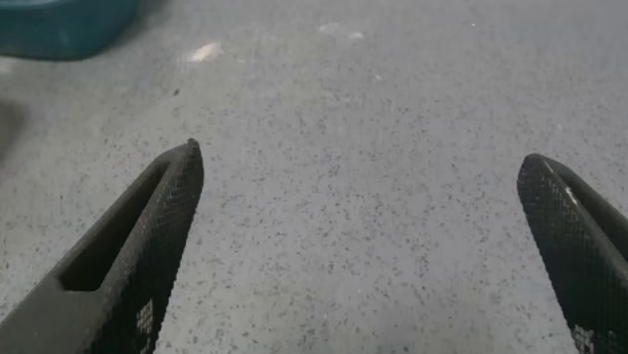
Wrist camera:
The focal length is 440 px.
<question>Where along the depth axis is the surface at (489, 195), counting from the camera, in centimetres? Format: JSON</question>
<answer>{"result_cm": 34}</answer>
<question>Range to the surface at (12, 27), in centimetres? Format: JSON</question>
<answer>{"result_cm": 44}</answer>
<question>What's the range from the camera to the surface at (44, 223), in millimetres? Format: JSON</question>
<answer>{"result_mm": 330}</answer>
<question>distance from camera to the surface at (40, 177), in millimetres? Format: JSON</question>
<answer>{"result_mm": 364}</answer>
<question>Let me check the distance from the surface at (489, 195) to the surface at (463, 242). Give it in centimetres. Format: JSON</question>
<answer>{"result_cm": 5}</answer>
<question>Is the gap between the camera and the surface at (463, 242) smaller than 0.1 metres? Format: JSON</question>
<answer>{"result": false}</answer>
